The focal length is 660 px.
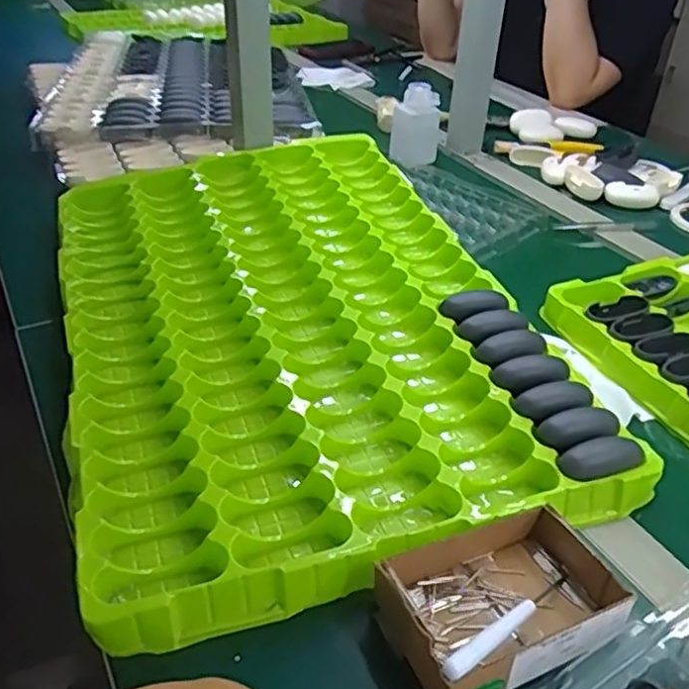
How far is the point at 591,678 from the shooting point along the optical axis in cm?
33.7

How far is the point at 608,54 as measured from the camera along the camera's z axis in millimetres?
1170

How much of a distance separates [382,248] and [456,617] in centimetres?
37.4

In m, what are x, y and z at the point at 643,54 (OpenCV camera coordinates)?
(0.548, -0.529, 1.205)

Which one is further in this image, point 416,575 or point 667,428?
point 667,428

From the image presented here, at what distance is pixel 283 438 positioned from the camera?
0.49 meters

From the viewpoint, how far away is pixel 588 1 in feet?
3.92

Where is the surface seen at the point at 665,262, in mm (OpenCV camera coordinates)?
(337, -86, 692)

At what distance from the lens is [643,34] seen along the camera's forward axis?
3.852 ft

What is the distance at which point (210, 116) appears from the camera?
95.2cm

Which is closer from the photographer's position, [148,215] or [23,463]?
[148,215]

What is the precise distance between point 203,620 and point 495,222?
1.977ft

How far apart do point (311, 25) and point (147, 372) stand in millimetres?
1394

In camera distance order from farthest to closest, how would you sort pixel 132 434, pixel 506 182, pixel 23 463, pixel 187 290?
pixel 23 463
pixel 506 182
pixel 187 290
pixel 132 434

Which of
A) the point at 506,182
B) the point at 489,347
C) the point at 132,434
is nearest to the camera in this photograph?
the point at 132,434

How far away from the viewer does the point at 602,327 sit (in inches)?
23.65

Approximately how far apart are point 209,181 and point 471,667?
0.61m

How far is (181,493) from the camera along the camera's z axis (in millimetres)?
436

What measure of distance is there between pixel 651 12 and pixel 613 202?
517 millimetres

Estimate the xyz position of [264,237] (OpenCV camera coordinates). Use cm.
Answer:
(-8.5, -11.5, 70.7)

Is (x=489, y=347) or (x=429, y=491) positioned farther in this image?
(x=489, y=347)

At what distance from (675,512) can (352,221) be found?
415mm

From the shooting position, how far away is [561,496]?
0.44m
